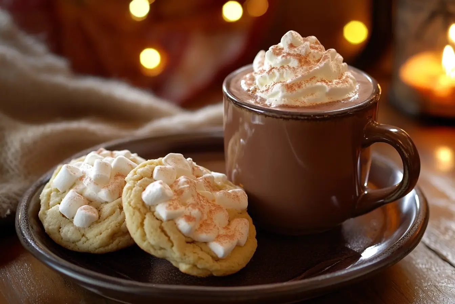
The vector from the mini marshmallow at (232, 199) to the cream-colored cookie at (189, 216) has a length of 3.6 cm.
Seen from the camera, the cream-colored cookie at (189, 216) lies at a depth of 35.6 cm.
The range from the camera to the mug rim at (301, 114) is 37.0 cm.
